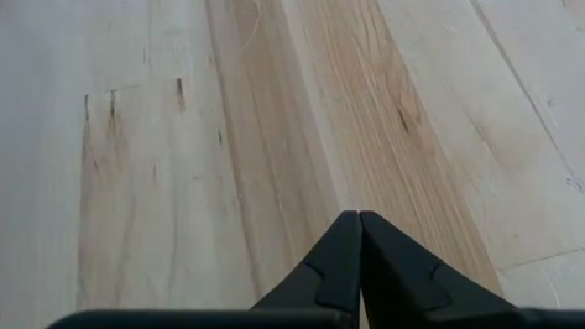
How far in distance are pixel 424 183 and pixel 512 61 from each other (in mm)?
77

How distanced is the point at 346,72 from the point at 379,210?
65 mm

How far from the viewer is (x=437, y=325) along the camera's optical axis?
0.050 metres

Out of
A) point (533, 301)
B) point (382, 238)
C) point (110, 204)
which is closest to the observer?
point (382, 238)

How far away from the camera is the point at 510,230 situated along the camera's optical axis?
0.138 meters

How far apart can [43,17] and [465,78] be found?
0.198m

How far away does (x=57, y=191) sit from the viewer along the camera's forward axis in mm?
154

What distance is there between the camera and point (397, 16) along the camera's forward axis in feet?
0.618

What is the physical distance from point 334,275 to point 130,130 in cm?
12.5

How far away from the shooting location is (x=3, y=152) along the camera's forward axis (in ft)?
0.536

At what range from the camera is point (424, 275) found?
0.220ft

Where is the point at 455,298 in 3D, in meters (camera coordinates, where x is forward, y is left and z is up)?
(0.059, -0.025, -0.020)

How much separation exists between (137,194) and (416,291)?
118 mm

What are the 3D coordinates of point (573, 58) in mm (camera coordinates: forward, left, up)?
(172, -129, 49)

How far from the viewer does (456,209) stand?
14.3 cm

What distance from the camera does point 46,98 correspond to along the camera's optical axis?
0.175 meters

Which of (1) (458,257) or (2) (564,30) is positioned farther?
(2) (564,30)

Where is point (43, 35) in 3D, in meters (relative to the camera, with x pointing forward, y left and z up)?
(0.192, 0.114, 0.060)

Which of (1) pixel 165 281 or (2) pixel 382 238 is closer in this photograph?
(2) pixel 382 238

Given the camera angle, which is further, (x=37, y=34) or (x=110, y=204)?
(x=37, y=34)

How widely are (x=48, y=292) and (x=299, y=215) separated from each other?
8.6cm

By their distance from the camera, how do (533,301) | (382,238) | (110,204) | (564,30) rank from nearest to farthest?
(382,238) → (533,301) → (110,204) → (564,30)

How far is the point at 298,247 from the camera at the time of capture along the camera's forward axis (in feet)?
0.457
